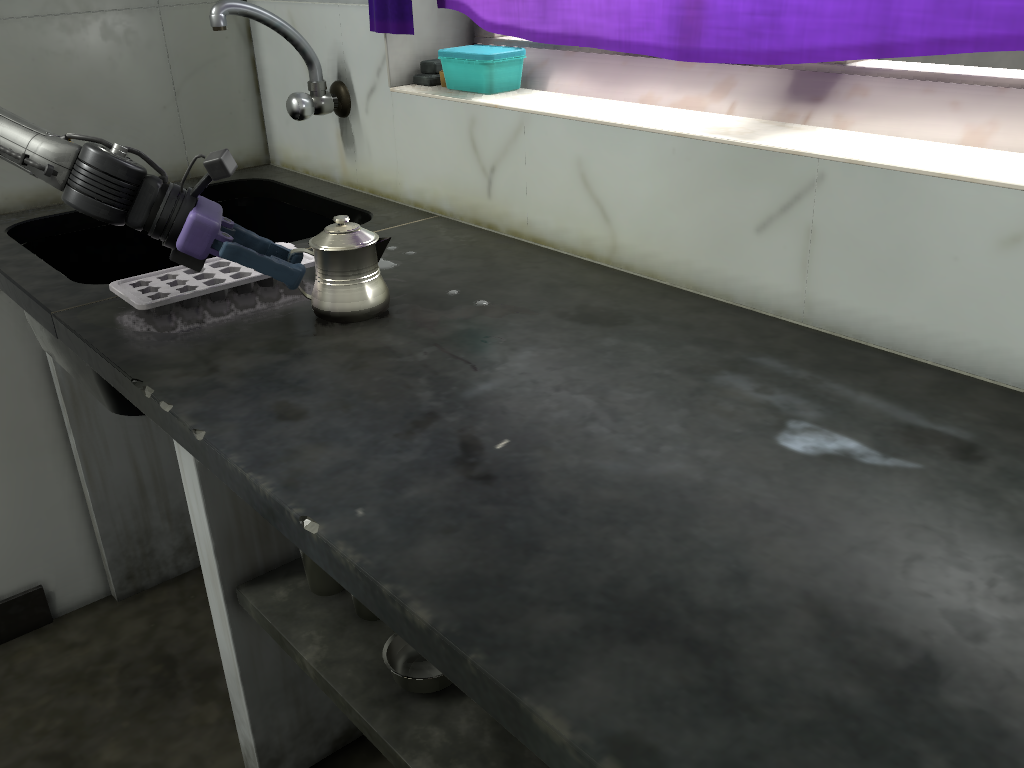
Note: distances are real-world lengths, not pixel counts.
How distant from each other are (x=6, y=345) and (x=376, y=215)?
0.74 m

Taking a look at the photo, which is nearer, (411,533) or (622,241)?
(411,533)

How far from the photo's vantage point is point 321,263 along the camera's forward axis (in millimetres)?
1080

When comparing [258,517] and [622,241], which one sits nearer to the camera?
[622,241]

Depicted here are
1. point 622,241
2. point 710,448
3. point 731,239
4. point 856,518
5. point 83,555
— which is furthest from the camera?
point 83,555

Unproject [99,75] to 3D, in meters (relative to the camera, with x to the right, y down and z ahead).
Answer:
(-0.726, -0.543, 1.664)

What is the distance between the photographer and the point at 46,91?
5.308 ft

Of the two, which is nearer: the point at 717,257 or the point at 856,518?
the point at 856,518

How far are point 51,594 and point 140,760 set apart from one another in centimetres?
49.3

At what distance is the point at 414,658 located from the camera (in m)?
1.19

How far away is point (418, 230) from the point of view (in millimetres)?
1442

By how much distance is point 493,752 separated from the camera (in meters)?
1.05

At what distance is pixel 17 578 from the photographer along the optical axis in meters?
1.85

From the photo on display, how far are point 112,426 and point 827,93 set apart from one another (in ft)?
4.69

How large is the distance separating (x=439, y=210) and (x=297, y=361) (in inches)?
22.76

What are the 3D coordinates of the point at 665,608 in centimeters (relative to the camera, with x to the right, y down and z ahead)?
(10.0, 14.6, 61.7)

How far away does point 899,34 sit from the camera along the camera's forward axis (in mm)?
905

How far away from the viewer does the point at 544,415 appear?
0.87 meters

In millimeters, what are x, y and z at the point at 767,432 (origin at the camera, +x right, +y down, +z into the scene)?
(223, 42, 826)

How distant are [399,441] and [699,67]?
2.327ft

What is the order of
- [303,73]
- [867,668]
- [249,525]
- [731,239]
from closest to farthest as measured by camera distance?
1. [867,668]
2. [731,239]
3. [249,525]
4. [303,73]

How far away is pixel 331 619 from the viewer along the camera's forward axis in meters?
1.27

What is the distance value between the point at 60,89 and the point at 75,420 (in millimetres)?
601
